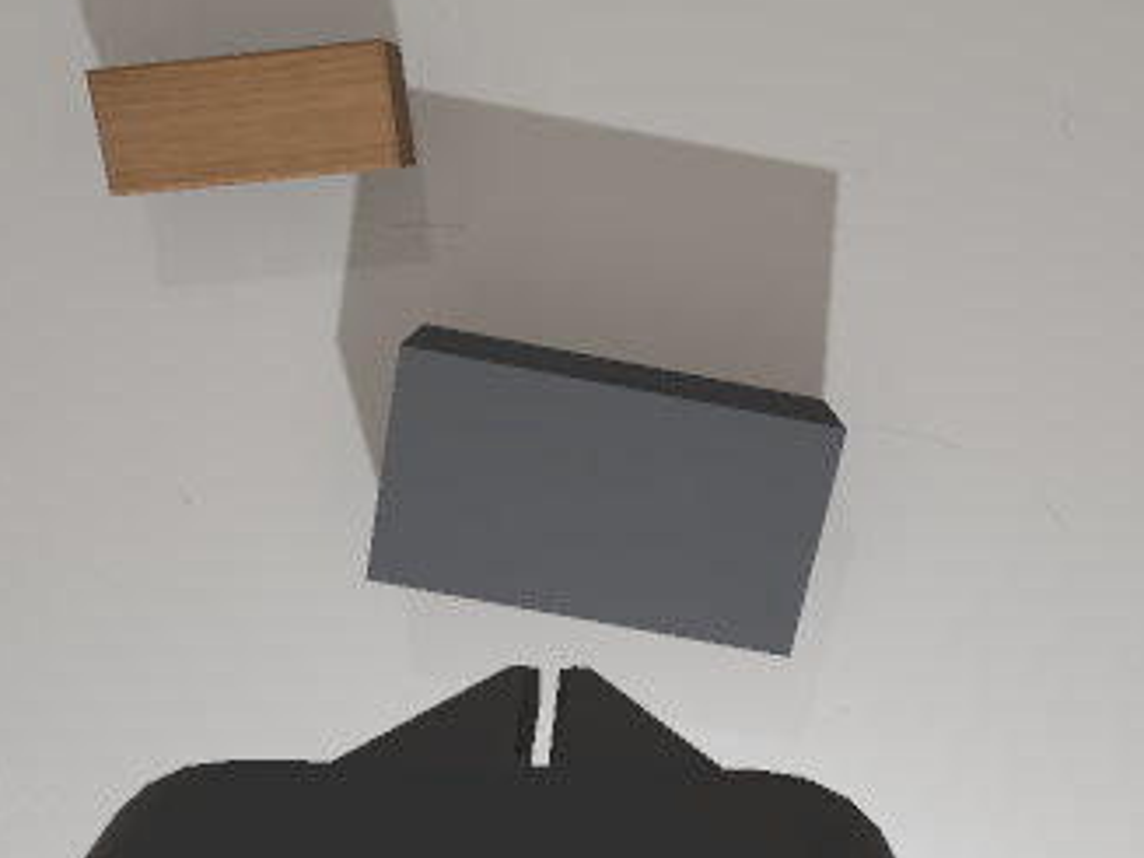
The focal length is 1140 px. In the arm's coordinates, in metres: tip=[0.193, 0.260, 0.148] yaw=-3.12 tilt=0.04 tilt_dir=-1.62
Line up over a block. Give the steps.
Block: pixel (603, 488)
Going straight down, the gripper lands at: (582, 444)
Gap right in the picture: about 0.006 m
Gap up in the picture: about -0.012 m
Picture right, in the arm's axes = (cos(yaw), sin(yaw)) = (cos(-3.12), sin(-3.12)) = (-1.000, -0.022)
Picture up, in the arm's axes = (-sin(yaw), cos(yaw)) = (0.022, -1.000)
Move = gap right * picture right + gap up * picture up = 0.006 * (-1.000, -0.022) + (-0.012) * (0.022, -1.000) = (-0.006, 0.012) m
New position = tip + move = (0.193, 0.260) + (-0.006, 0.012) = (0.187, 0.272) m
Length of the move = sqrt((-0.006)^2 + 0.012^2) = 0.013 m
Lined up already (within 0.02 m)? 0.013 < 0.02, so yes
